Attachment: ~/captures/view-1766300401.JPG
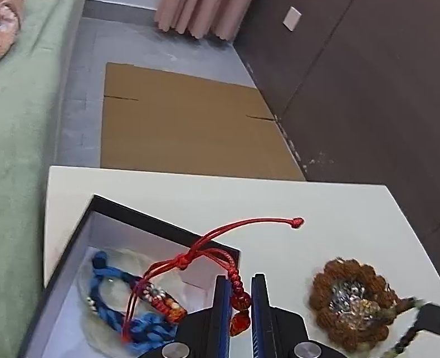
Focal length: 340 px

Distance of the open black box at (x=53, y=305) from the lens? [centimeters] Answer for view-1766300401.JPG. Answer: 17.4 centimetres
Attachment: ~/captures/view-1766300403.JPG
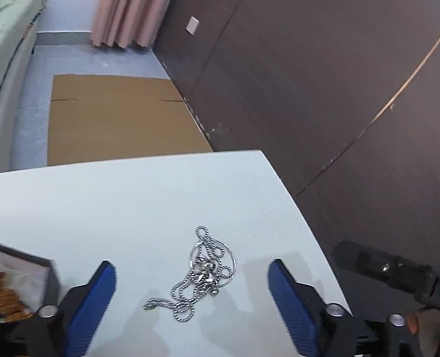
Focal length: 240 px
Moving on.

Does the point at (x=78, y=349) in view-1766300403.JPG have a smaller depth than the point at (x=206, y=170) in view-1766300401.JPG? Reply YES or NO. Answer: YES
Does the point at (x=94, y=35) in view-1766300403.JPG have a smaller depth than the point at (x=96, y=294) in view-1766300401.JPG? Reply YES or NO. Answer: NO
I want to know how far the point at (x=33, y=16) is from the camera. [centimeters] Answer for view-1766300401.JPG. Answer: 47.3 centimetres
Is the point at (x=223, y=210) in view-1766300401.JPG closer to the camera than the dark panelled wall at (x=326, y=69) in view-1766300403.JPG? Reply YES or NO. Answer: YES
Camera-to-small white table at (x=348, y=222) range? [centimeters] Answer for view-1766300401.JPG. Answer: 38.7 centimetres
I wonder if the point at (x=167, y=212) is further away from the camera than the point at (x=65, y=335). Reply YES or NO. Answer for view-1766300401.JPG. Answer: YES
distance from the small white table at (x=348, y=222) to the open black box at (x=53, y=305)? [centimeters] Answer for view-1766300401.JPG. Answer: 33.0 centimetres
